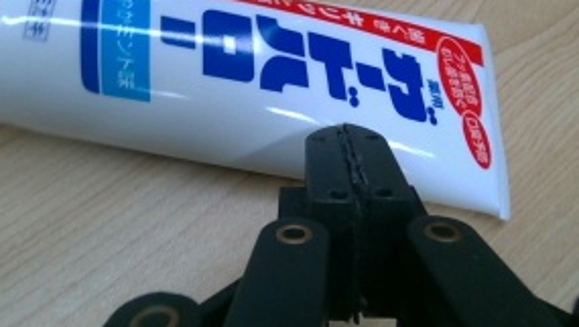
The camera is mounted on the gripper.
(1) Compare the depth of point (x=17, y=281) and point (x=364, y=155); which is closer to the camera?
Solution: Point (x=364, y=155) is closer.
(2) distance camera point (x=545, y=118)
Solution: 13.6 cm from the camera.
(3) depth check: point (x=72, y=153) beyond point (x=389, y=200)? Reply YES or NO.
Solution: YES
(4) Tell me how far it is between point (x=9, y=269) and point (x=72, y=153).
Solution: Close to 3.2 cm.
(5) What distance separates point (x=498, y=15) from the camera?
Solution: Somewhere near 14.9 cm.
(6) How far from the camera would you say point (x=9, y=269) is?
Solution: That's 11.0 cm.
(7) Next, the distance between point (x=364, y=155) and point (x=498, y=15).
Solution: Close to 9.9 cm.
